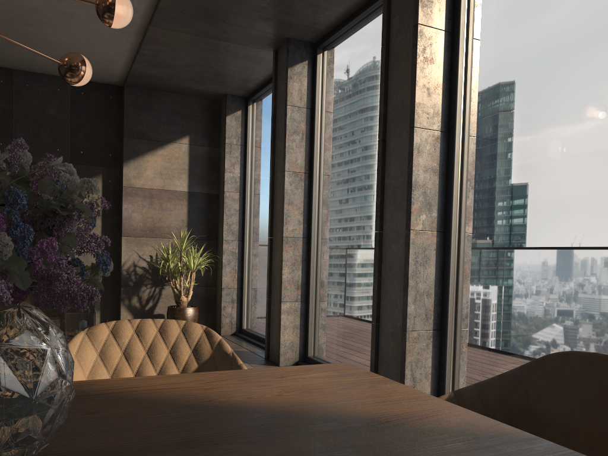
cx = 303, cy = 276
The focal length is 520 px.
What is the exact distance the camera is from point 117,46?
5.20 m

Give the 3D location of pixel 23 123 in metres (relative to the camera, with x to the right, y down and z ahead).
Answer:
(-3.22, -1.75, 6.01)

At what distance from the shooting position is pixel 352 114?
4.29 m

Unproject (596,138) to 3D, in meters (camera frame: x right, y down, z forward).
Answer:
(1.31, -0.62, 2.35)

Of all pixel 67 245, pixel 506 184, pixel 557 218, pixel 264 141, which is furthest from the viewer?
pixel 264 141

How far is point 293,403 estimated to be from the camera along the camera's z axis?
0.92m

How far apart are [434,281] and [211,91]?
4.38 m

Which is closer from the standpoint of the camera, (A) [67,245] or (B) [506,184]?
(A) [67,245]

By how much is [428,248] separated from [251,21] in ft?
8.72

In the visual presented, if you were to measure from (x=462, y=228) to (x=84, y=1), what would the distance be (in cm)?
240

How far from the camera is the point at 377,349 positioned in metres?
3.43

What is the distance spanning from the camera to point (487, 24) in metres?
2.96

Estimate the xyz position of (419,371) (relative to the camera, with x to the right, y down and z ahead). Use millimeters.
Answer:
(698, 576, 3170)

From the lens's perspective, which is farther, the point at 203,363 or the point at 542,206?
the point at 542,206

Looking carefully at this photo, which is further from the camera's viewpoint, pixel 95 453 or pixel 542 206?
pixel 542 206

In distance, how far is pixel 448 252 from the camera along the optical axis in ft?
10.4

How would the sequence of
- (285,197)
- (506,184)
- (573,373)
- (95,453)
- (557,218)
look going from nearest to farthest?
(95,453), (573,373), (557,218), (506,184), (285,197)

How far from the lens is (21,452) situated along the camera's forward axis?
575mm

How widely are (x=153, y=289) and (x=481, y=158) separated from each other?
4.65 m

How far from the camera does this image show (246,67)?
18.2 ft

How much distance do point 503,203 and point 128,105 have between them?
16.4ft

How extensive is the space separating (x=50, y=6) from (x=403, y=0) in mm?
3016

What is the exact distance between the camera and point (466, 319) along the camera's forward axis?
10.1 feet
